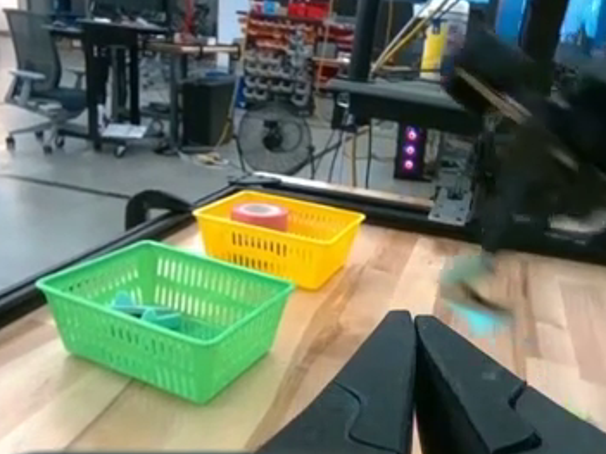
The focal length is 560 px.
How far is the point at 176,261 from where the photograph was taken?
553 mm

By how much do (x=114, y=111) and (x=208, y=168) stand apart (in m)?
0.846

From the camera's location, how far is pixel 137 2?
149.20 inches

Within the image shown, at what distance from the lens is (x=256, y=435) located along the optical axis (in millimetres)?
391

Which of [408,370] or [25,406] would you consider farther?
[25,406]

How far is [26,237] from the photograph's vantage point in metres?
2.757

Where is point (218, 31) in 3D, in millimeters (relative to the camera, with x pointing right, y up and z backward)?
(-645, 1523, -4496)

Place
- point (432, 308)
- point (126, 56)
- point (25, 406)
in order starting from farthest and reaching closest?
point (126, 56), point (432, 308), point (25, 406)

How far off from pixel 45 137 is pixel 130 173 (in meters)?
1.018

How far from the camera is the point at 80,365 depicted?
0.461 metres

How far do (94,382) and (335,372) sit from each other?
189mm

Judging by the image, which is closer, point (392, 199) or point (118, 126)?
point (392, 199)

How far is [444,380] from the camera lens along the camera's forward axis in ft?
0.251

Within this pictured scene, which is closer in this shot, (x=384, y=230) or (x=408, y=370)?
(x=408, y=370)

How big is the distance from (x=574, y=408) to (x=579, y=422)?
0.454 m

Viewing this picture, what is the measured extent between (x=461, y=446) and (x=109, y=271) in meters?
0.488

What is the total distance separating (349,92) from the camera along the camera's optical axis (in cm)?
127.3

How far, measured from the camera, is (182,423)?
400 millimetres

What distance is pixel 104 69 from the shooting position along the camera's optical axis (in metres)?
4.008

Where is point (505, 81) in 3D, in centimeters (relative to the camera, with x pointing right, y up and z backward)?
(11.6, 8.3, -31.0)

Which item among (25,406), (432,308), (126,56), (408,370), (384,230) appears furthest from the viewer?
(126,56)

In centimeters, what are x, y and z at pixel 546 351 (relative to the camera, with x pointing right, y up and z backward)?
(24.2, -12.4, -53.0)

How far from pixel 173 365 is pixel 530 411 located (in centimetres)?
37.9
